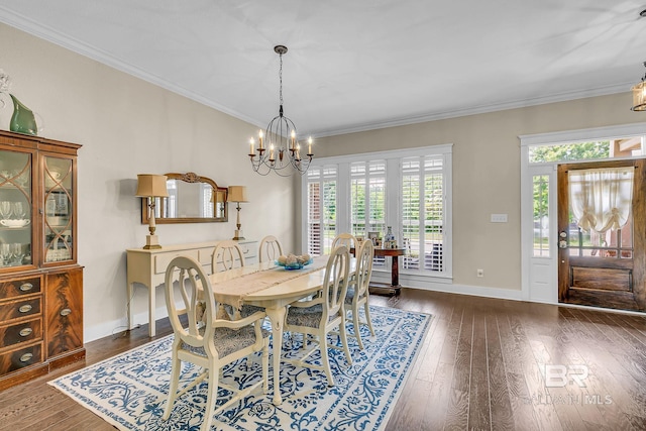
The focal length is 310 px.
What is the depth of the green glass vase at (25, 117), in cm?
248.2
